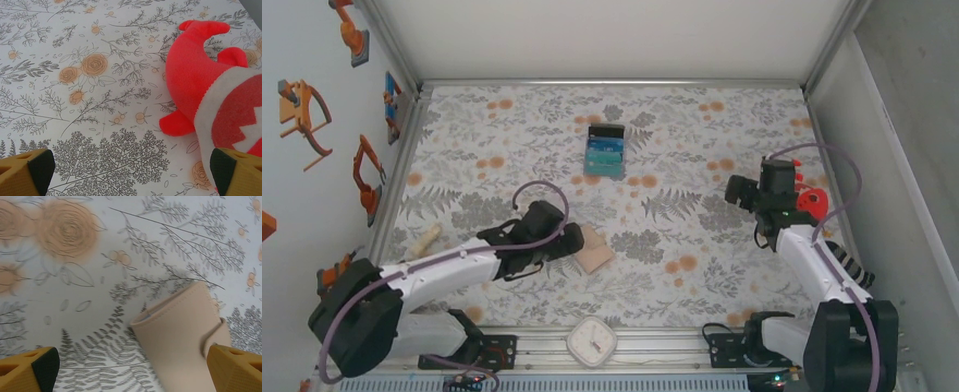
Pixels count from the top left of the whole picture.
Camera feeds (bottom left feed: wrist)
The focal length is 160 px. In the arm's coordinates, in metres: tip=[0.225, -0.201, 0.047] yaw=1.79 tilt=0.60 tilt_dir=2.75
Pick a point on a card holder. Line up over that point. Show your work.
Card holder: at (180, 335)
Going straight down, the gripper lands at: (115, 339)
Offset right in the image ~ 0.047 m
Offset up in the image ~ 0.003 m
Image right, in the arm's axes = (cos(yaw), sin(yaw)) = (cos(1.79), sin(1.79)) = (-0.217, 0.976)
Image up, in the arm's axes = (-sin(yaw), cos(yaw)) = (-0.976, -0.217)
Move = offset right * image right + offset up * image up = 0.047 * (-0.217, 0.976) + 0.003 * (-0.976, -0.217) = (-0.013, 0.045) m
New position = tip + move = (0.225, -0.201) + (-0.013, 0.045) = (0.212, -0.156) m
Length of the move = sqrt((-0.013)**2 + 0.045**2) = 0.047 m
Lined up to begin with (within 0.02 m)? 0.047 >= 0.02, so no
